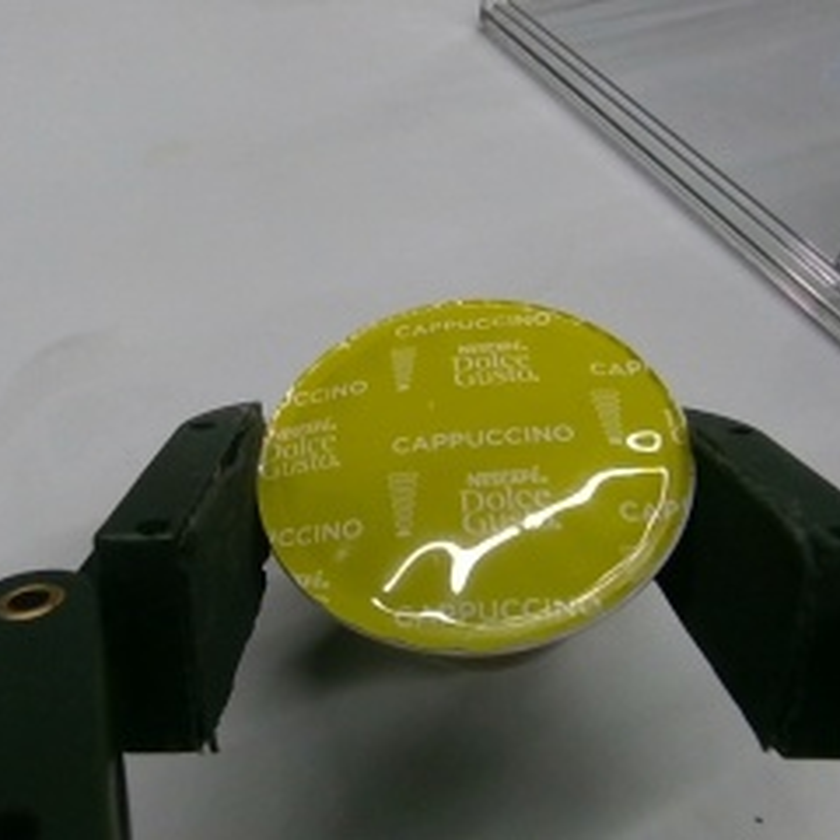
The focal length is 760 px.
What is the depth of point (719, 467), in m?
0.086
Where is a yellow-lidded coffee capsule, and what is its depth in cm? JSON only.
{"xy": [474, 481], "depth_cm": 9.0}
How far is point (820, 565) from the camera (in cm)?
7.0
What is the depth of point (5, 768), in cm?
5.0
